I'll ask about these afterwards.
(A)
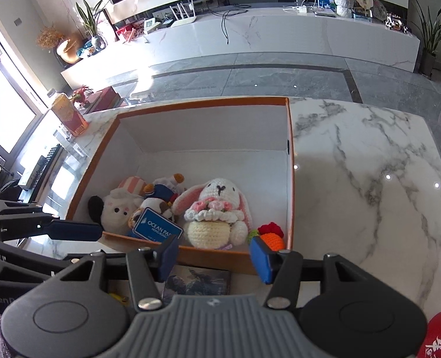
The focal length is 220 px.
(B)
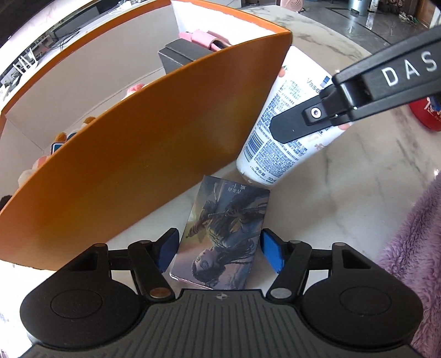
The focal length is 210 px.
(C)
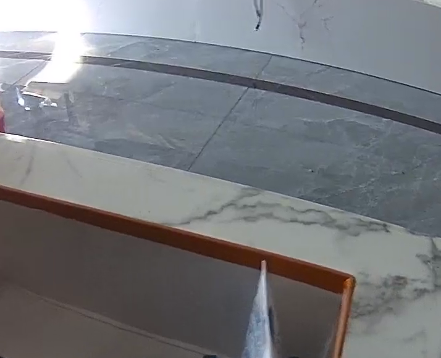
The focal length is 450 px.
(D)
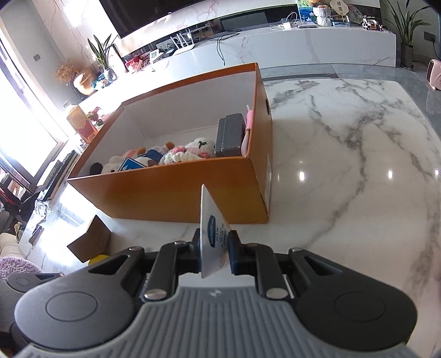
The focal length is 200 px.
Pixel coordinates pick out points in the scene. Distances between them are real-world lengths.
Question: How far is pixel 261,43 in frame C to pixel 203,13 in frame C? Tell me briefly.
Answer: I get 23.3 cm.

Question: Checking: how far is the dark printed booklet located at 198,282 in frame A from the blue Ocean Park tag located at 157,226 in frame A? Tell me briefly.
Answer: My estimate is 9.1 cm.

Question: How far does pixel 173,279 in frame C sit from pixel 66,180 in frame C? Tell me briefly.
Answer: Best guess: 24.4 cm.

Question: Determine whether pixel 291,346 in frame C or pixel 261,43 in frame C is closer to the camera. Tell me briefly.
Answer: The nearer one is pixel 291,346 in frame C.

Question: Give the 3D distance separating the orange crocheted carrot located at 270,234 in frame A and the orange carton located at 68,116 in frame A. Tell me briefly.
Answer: 64.5 cm or so.

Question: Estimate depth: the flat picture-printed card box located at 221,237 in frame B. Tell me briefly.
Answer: Estimated at 14.8 cm.

